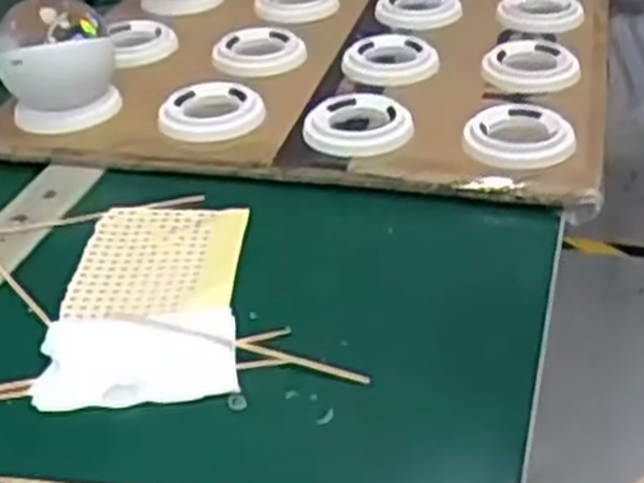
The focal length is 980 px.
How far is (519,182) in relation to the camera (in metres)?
0.603

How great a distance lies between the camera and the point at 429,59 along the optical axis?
761mm

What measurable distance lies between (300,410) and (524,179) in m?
0.230

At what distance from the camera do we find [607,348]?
173.6 cm

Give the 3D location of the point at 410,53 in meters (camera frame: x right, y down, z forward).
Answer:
(0.070, -0.148, 0.762)

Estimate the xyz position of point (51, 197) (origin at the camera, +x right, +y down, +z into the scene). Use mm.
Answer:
(-175, -29, 648)

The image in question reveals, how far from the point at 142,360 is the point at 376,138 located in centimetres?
23.6

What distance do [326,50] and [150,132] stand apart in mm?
184

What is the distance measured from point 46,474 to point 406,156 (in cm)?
30.9

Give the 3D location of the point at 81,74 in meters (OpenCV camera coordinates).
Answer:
(-0.171, -0.119, 0.706)

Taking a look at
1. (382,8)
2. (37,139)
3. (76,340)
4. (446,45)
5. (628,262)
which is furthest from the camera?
(628,262)

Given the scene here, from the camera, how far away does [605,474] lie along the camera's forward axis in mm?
1693

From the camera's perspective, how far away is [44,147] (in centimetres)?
69.3

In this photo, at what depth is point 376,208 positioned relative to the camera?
60.9 centimetres

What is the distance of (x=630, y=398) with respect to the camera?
1.733 metres

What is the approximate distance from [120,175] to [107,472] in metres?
0.271

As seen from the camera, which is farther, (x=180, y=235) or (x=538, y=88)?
(x=538, y=88)

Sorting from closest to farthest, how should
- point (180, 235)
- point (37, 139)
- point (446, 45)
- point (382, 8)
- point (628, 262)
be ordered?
point (180, 235) → point (37, 139) → point (446, 45) → point (382, 8) → point (628, 262)

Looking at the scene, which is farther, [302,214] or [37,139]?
[37,139]

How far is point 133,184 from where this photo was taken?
2.139 feet

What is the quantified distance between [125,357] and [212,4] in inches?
21.74

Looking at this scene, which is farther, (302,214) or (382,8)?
(382,8)

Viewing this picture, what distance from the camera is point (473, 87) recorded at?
741mm
